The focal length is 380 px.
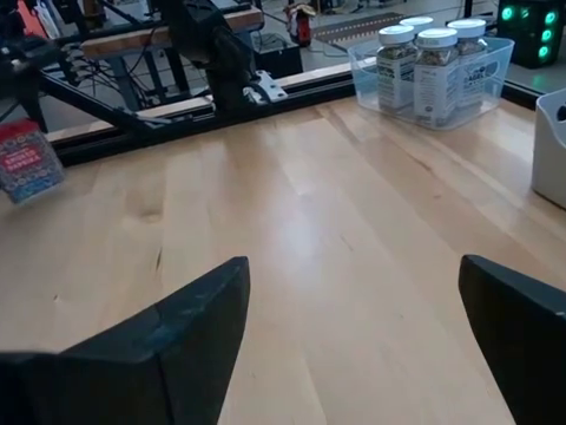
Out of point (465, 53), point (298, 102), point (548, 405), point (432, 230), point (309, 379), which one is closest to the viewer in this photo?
point (548, 405)

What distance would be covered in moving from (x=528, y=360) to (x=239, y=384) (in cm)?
20.4

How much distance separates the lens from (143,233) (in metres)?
0.41

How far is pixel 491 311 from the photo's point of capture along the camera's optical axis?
86 mm

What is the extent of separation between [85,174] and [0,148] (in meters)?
0.11

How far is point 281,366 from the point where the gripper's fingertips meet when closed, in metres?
0.16

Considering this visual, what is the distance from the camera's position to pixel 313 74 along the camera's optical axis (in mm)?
719

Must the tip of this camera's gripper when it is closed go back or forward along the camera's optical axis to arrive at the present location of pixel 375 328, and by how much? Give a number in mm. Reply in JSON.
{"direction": "forward", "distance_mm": 150}

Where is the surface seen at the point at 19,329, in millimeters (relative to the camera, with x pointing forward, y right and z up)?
(323, -209, -94)

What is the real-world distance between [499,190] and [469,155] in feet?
0.25

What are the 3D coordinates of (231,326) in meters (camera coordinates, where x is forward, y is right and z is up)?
(0.093, -0.012, -0.027)

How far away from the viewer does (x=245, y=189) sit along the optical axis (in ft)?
1.45

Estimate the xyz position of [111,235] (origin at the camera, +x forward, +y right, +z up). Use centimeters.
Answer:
(41.4, -17.7, -2.4)

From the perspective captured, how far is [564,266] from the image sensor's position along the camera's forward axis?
266mm

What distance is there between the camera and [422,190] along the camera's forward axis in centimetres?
37.9

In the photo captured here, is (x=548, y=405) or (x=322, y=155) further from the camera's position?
(x=322, y=155)

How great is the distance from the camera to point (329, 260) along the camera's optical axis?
32.2 cm

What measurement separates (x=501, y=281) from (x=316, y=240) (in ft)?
0.86

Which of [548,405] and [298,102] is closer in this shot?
[548,405]

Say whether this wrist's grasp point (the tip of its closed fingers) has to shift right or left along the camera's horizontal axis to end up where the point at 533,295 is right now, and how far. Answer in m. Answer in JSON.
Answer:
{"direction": "right", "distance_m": 0.031}

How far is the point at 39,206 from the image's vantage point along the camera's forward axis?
497mm

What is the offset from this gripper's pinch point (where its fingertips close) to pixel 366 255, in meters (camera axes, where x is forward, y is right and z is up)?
(0.210, 0.050, -0.017)

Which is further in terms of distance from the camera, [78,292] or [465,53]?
[465,53]

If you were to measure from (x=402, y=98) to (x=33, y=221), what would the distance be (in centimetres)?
47.8

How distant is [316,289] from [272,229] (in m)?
0.09

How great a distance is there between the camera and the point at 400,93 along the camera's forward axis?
1.648ft

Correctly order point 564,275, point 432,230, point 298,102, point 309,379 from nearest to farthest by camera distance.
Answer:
1. point 309,379
2. point 564,275
3. point 432,230
4. point 298,102
